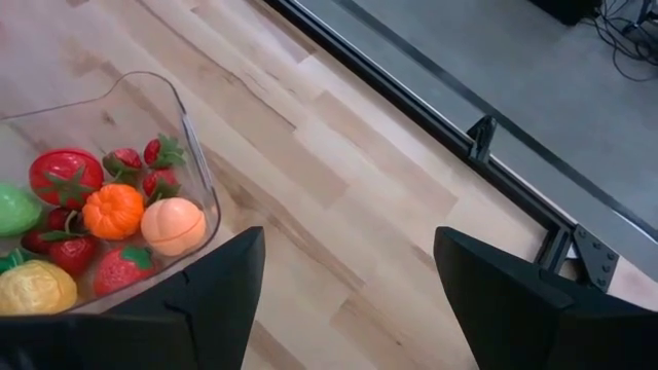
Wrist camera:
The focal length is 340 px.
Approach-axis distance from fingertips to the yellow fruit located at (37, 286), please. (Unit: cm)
about 11.3 cm
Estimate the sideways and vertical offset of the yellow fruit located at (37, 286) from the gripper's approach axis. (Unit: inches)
left 9.2 in and down 4.2 in
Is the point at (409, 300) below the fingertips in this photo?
yes
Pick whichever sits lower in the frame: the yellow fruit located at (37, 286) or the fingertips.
the yellow fruit located at (37, 286)
